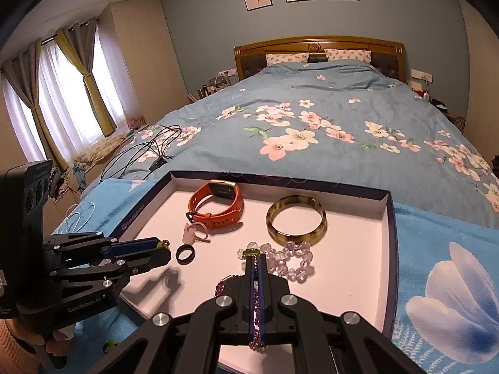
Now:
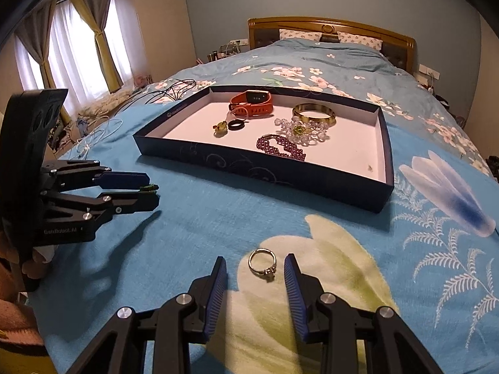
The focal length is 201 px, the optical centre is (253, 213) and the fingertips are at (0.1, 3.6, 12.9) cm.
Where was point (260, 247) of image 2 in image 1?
out of view
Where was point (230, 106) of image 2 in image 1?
[187, 214]
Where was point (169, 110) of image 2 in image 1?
[124, 219]
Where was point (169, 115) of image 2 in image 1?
[124, 227]
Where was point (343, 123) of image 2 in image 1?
[337, 223]
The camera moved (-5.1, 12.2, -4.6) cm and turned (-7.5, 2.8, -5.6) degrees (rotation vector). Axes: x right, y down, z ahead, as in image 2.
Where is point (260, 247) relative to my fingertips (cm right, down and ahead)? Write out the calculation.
Match in image 1: out of view, so can't triangulate
Depth ≈ 13.7 cm
Right of the camera = (x - centre x) · depth / focal length = (260 - 253) · 13.7 / 201 = 0.5 cm
Down from the camera = (y - centre y) · depth / focal length = (247 - 213) · 13.7 / 201 = 2.3 cm
From the fingertips = (right, down, depth) - fingertips = (0.5, 2.3, 13.7) - (0.1, 3.6, 12.9) = (0.4, -1.3, 0.8) cm
If I closed now, would that point be between the fingertips? maybe
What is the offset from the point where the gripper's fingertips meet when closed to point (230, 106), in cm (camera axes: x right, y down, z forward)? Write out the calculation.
Match in image 1: (187, 214)
Lens distortion: too large to triangulate
Depth ≈ 26.3 cm
Right of the camera ≈ -3.4 cm
Down from the camera ≈ -15.6 cm
From the fingertips = (right, down, depth) - fingertips = (-3.4, -15.6, 26.3) - (0.1, 3.6, 12.9) = (-3.5, -19.2, 13.4) cm
If I closed now, would that point be between the fingertips? no
